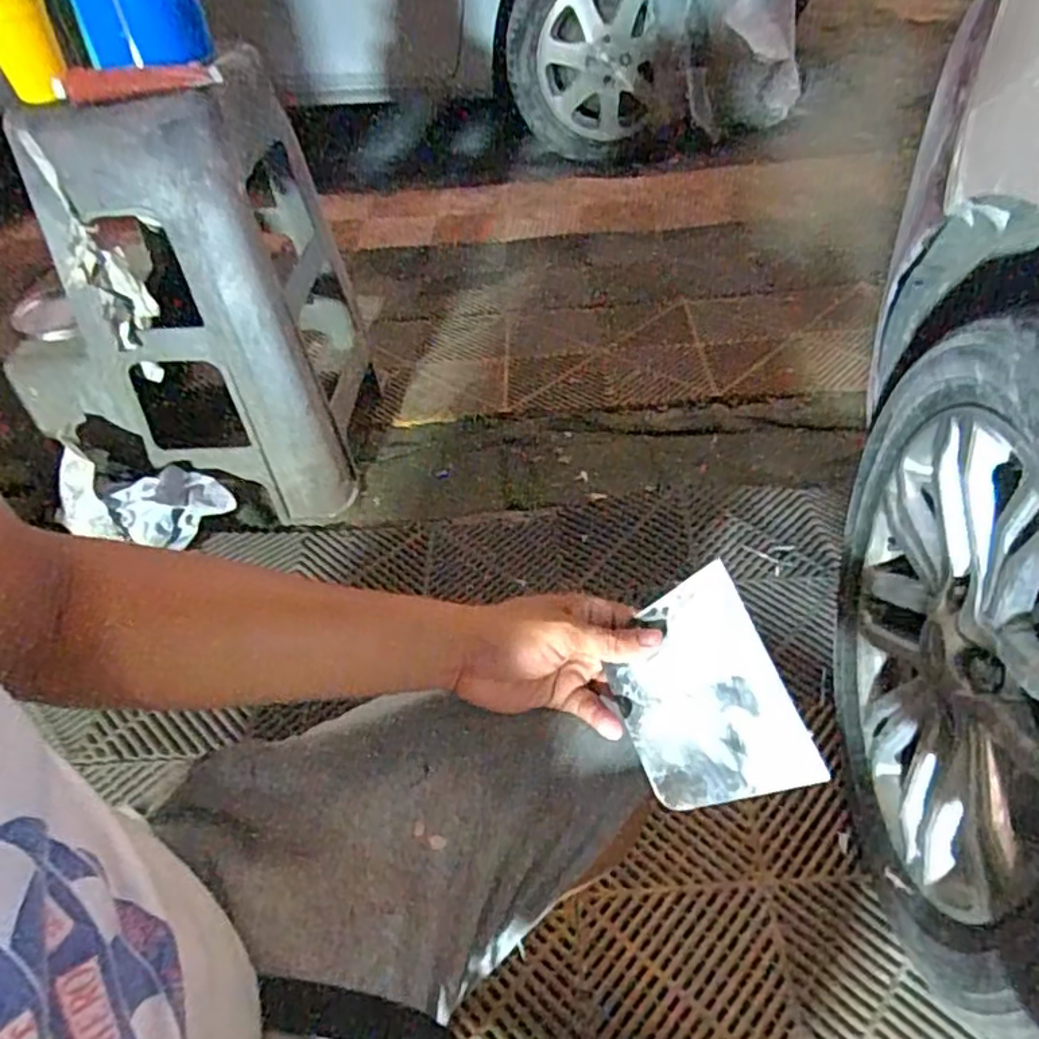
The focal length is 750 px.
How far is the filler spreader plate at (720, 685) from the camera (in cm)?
47.1
